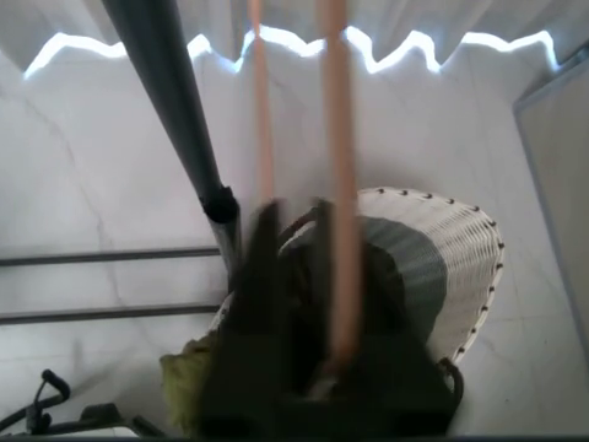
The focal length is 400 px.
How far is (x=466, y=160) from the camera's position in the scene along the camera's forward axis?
3.927ft

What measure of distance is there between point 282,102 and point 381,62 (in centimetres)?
33.2

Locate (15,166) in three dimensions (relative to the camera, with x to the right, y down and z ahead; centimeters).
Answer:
(-75.9, -14.9, 102.3)

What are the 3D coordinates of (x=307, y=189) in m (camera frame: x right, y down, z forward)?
(0.034, -0.086, 1.114)

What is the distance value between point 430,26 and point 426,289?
77.9cm

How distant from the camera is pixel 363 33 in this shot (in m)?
1.180

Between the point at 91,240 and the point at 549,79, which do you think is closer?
the point at 91,240

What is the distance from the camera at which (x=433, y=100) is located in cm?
122.5

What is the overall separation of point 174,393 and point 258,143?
29.61 inches

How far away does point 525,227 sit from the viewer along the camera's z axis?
117.4 centimetres

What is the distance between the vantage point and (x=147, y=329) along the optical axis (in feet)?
3.234

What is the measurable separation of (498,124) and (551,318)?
0.574m

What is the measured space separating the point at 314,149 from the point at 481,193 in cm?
49.8

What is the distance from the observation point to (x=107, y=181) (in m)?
1.047

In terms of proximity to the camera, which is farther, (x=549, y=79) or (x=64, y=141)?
(x=549, y=79)

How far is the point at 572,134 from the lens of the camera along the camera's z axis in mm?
1102

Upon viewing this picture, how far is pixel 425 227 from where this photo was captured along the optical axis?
775 millimetres

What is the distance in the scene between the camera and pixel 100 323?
97.3 cm

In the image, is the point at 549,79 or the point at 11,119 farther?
the point at 549,79

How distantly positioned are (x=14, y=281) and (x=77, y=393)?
329 millimetres

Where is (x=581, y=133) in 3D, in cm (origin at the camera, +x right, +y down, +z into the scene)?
(74.3, -22.8, 107.7)
